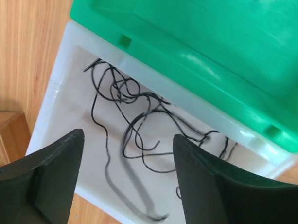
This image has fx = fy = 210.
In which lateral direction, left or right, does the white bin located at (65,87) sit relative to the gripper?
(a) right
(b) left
b
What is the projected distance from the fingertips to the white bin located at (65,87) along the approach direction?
0.018 m
